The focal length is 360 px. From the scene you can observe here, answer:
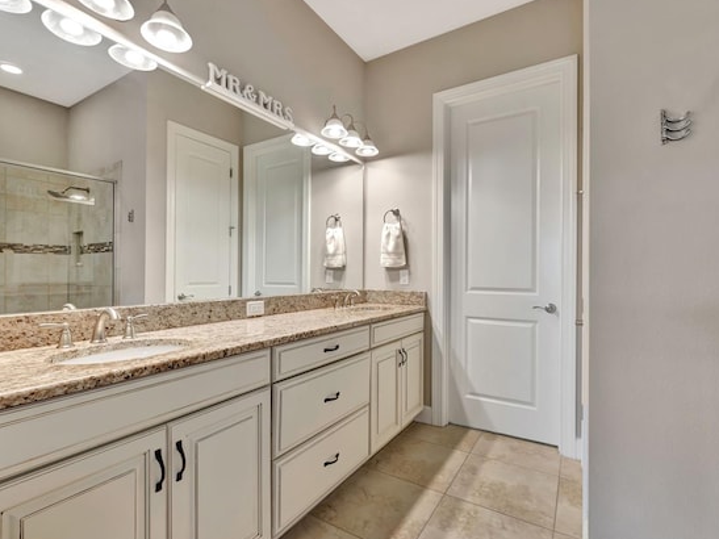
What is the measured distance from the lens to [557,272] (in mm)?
2322

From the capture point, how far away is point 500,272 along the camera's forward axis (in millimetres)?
2545

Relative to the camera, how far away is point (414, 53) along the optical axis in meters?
2.80

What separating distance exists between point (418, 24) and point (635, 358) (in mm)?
2496

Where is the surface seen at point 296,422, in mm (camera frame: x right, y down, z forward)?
(-258, 628, 1465)

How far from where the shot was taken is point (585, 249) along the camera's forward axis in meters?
1.42

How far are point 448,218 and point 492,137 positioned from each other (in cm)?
64

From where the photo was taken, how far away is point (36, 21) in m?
1.24

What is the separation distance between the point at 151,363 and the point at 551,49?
9.15 ft

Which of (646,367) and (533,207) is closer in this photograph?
(646,367)

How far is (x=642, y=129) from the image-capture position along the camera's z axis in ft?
4.31

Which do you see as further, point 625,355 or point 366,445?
point 366,445

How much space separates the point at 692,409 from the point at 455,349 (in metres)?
1.52

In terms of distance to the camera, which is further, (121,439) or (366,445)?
(366,445)

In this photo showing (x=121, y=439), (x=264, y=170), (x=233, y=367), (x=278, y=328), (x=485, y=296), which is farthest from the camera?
(x=485, y=296)

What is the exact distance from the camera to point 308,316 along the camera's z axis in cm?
216

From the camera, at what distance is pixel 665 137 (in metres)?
1.27

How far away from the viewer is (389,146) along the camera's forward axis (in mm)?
2894

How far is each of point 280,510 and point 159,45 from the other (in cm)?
190

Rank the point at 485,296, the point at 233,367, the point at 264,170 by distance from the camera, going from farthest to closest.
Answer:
the point at 485,296, the point at 264,170, the point at 233,367

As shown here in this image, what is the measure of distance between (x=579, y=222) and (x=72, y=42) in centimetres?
263

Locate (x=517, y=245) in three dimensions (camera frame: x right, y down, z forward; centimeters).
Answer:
(109, -17, 248)

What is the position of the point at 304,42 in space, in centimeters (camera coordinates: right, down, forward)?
(-38, -154, 244)
